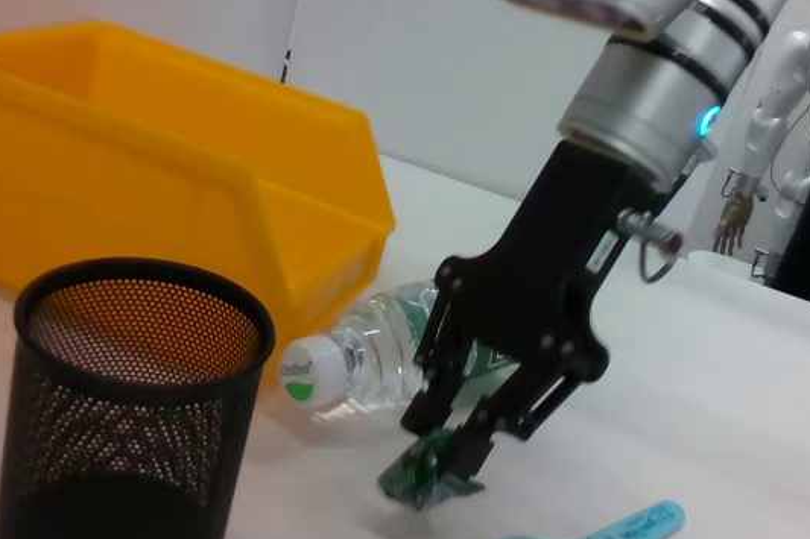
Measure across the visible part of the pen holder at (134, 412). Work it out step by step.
True size ≈ 7.4 cm
Edges: (10, 401), (249, 423)
Size in pixels = √((249 − 10)² + (423 − 401)²) = 240 px
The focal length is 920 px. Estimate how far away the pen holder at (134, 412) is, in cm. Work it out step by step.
Depth = focal length × true size / size in pixels = 920 × 7.4 / 240 = 28.4 cm
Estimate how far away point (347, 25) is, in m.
0.85
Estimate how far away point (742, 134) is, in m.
2.39
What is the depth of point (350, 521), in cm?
39.5
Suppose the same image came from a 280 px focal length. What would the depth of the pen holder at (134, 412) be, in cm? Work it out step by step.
Depth = focal length × true size / size in pixels = 280 × 7.4 / 240 = 8.6 cm
